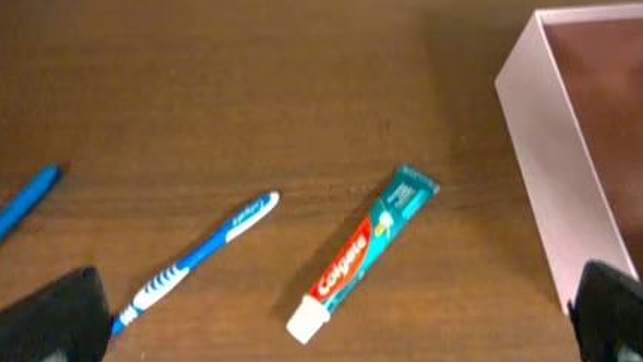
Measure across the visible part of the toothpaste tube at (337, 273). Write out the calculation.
Actual size: about 14.4 cm
Edges: (289, 330), (422, 175)
Size in the image = sqrt((422 - 289)^2 + (330 - 175)^2) = 204 px
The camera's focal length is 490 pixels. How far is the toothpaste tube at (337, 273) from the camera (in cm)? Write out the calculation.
Depth = focal length * actual size / size in the image = 490 * 14.4 / 204 = 34.6 cm
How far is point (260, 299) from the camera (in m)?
0.33
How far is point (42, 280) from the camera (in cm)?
33.0
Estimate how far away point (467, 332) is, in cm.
32.4
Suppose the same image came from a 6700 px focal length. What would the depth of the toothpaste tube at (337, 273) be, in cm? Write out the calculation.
Depth = focal length * actual size / size in the image = 6700 * 14.4 / 204 = 472.9 cm
